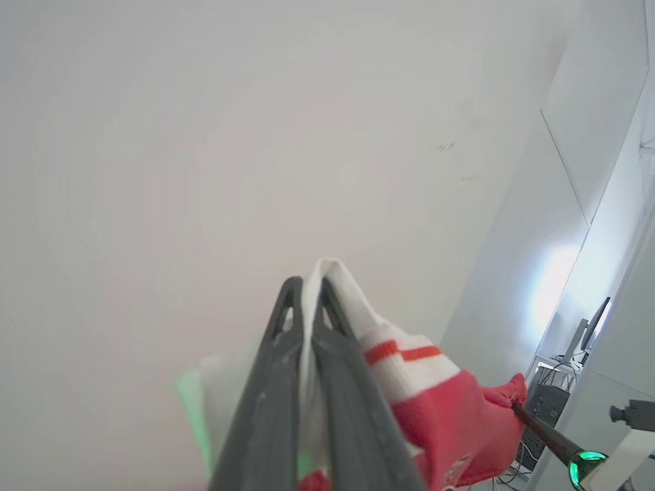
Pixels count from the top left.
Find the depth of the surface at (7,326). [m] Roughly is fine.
The surface at (7,326) sits about 0.21 meters away.
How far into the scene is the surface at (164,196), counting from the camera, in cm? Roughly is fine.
27 centimeters, roughly.
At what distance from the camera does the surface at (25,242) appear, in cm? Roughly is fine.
I'd say 21 centimeters.
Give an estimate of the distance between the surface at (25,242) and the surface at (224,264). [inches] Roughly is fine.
I get 6 inches.
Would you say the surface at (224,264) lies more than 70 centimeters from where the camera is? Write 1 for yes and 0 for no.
0
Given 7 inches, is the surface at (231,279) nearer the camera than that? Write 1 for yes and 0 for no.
0
